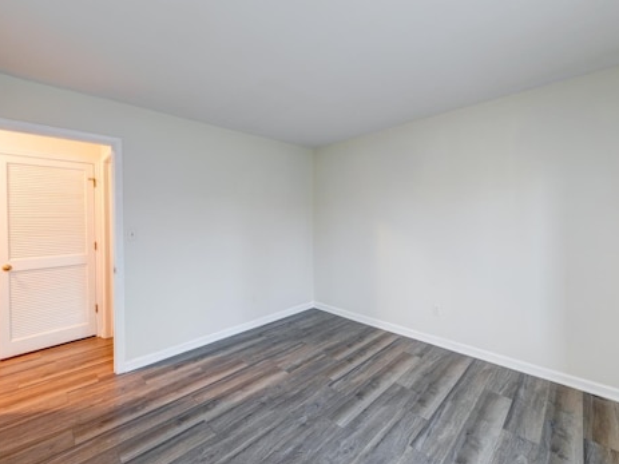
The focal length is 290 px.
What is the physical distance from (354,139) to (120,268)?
3014 mm

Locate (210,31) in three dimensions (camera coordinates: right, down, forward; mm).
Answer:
(-565, -1147, 1614)

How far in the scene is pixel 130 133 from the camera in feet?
8.62

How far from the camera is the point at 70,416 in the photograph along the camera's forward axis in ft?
6.83

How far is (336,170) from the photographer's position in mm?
4069

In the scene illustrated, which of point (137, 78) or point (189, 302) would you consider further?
point (189, 302)

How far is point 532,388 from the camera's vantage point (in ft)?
7.88

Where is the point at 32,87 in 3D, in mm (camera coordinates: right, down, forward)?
(-2096, -1100, 2147)

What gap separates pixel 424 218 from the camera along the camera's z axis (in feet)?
10.5

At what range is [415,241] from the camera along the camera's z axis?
330 cm

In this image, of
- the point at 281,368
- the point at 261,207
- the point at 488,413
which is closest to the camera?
the point at 488,413

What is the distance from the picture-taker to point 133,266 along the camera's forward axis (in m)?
2.71

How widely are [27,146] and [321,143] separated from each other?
3.28 metres

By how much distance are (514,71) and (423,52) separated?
82cm

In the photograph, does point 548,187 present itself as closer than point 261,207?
Yes

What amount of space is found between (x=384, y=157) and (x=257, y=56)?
208 cm

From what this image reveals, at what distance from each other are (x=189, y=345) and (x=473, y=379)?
2.70 m

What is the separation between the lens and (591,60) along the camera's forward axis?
2003mm

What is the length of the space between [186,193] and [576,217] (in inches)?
136

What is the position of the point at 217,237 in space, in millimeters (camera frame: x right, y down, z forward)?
(-1052, 47, 3322)

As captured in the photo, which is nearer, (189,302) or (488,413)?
(488,413)

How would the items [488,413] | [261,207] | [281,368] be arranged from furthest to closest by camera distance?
[261,207]
[281,368]
[488,413]

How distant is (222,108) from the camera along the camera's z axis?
9.03 ft
